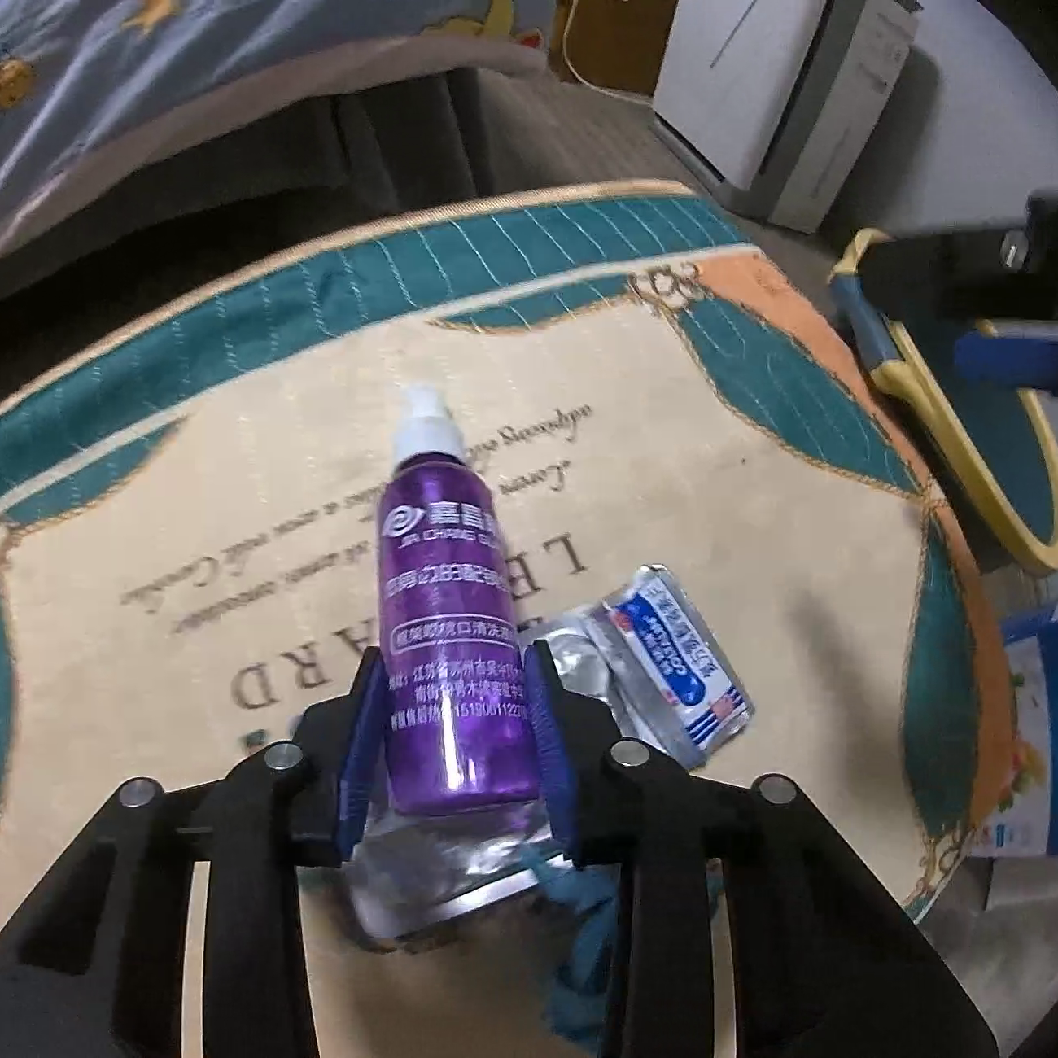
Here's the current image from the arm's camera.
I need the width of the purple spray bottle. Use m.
0.031
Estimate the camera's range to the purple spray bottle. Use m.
0.096
